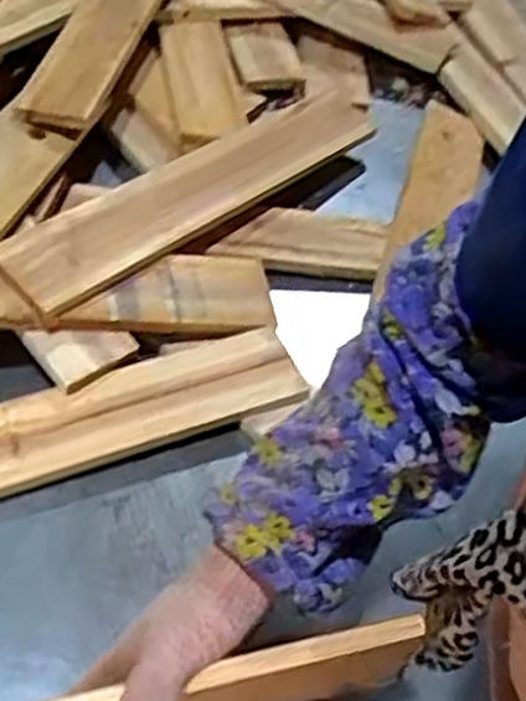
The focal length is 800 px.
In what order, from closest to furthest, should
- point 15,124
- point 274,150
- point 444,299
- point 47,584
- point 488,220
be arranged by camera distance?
point 488,220 < point 444,299 < point 47,584 < point 15,124 < point 274,150

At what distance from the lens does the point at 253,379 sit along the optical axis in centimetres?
70.0

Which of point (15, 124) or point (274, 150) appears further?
point (274, 150)

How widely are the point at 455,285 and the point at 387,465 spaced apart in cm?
10.9

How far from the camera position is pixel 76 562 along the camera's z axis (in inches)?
23.52

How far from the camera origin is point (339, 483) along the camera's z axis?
1.571ft

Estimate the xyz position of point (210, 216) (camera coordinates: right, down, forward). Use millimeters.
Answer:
(-52, -128, 785)

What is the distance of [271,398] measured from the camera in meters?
0.694

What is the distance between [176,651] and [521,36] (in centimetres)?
93.8

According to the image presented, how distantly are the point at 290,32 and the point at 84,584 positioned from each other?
2.522 feet

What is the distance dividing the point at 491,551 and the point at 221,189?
0.616 metres

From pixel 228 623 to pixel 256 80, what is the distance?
0.721 meters

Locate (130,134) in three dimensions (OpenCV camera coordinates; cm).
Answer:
(-14.7, -23.7, 89.6)

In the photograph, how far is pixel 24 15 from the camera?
0.858m

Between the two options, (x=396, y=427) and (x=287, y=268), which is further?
(x=287, y=268)

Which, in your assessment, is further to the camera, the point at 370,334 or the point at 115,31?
the point at 115,31

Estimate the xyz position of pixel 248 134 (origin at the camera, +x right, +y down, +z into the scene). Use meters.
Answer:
(-0.017, -0.223, 0.858)

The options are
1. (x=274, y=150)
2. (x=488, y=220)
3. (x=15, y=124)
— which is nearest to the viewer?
(x=488, y=220)

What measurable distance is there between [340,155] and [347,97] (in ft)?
0.355

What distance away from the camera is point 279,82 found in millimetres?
1008

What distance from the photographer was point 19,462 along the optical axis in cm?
61.9

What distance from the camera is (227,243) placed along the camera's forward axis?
2.607 feet

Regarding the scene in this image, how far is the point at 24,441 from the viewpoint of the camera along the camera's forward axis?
2.071 feet
